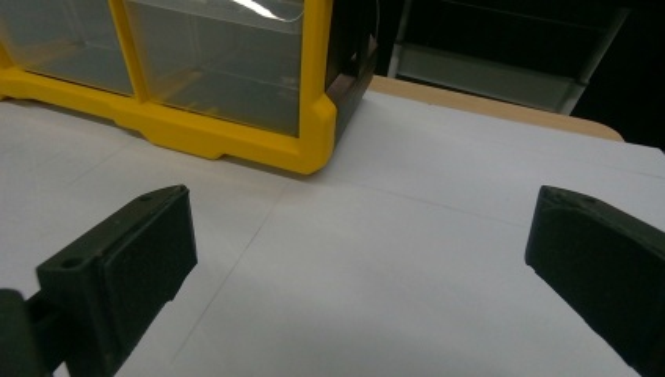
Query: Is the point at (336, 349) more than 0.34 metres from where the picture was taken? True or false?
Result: false
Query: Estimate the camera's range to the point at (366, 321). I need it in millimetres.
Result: about 151 millimetres
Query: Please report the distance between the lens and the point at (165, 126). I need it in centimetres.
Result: about 22.2 centimetres
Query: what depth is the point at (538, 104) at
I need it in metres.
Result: about 1.339 metres
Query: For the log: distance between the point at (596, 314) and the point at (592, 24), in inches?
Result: about 59.4 inches
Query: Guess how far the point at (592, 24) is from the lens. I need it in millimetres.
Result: about 1173 millimetres
